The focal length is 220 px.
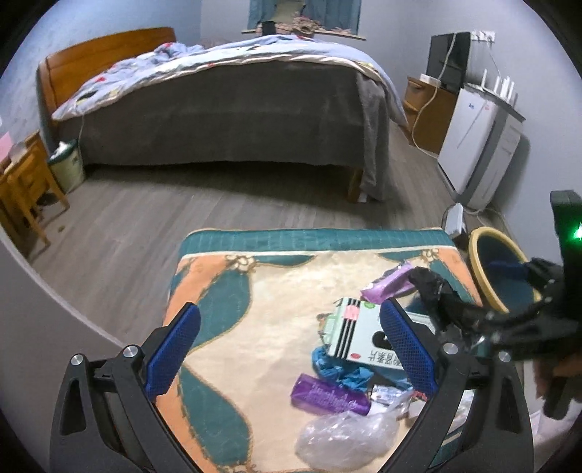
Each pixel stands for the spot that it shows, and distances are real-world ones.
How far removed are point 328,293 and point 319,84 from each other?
60.4 cm

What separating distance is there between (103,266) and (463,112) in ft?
5.68

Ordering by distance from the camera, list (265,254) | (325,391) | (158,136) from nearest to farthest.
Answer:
(325,391)
(265,254)
(158,136)

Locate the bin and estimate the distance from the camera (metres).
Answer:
(476, 265), 0.311 metres

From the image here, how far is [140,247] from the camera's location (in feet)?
2.07

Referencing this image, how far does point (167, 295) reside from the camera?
1.752 ft

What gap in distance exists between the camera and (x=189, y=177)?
0.89m

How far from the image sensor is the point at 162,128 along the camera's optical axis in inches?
28.72

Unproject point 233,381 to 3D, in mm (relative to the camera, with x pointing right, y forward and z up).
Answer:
(-69, 221, -167)

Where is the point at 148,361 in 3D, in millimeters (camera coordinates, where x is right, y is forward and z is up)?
(-52, 61, -44)

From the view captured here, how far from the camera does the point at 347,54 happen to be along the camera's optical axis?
0.52 meters

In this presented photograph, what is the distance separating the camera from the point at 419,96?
112.3 cm

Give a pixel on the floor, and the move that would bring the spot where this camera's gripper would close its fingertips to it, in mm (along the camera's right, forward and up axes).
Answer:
[146,218], offset (-552, 590, 118)

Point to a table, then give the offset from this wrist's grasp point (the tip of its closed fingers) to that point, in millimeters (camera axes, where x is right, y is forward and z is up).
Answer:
(254, 290), offset (-52, 176, -36)

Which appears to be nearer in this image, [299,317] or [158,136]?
[299,317]

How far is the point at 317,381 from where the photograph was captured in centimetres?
20.7

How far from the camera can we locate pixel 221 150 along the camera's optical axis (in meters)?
0.77

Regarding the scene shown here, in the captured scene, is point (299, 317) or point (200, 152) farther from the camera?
point (200, 152)

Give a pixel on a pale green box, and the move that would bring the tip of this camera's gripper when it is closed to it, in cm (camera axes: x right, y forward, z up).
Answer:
(358, 336), offset (7.2, 8.9, -6.9)

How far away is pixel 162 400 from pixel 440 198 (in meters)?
1.22

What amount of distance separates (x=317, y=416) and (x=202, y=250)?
0.29 m
